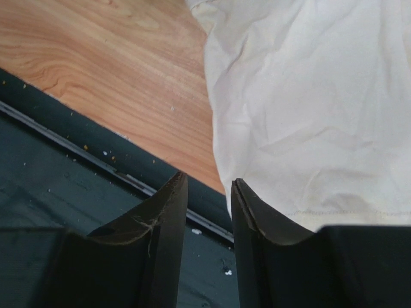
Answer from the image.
Question: Fingertips to the black rail at pixel (35, 173), what's the distance? Answer in a sentence.
Answer: The distance from the fingertips to the black rail at pixel (35, 173) is 16.4 centimetres.

